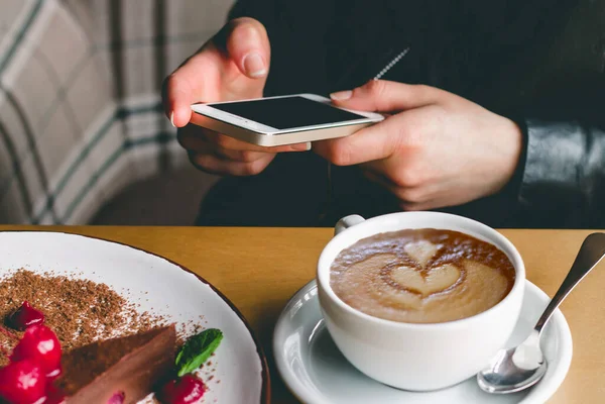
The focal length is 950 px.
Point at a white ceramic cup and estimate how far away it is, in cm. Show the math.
Pixel: (413, 339)
Opposite edges: (319, 289), (506, 337)
Size in pixels = sqrt((506 - 319)^2 + (337 - 289)^2) = 193 px
True size ≈ 8.9 cm
Depth = focal length * true size / size in pixels = 950 * 8.9 / 193 = 43.8 cm
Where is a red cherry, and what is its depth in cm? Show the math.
Pixel: (39, 349)
Opposite edges: (23, 334), (59, 369)
Size in pixels = sqrt((59 - 23)^2 + (369 - 334)^2) = 50 px
True size ≈ 2.5 cm
Depth = focal length * true size / size in pixels = 950 * 2.5 / 50 = 47.5 cm
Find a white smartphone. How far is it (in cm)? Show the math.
Pixel: (282, 118)
Opposite edges: (192, 118), (383, 118)
Size in pixels = 383 - 192 = 191 px
True size ≈ 12.4 cm
Depth = focal length * true size / size in pixels = 950 * 12.4 / 191 = 61.7 cm
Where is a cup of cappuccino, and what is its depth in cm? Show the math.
Pixel: (419, 297)
Opposite edges: (319, 289), (520, 303)
Size in pixels = sqrt((520 - 319)^2 + (303 - 289)^2) = 201 px
True size ≈ 9.6 cm
Depth = focal length * true size / size in pixels = 950 * 9.6 / 201 = 45.4 cm
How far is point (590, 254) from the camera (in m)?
0.536
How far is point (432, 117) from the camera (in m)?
0.687
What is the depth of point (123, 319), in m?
0.516
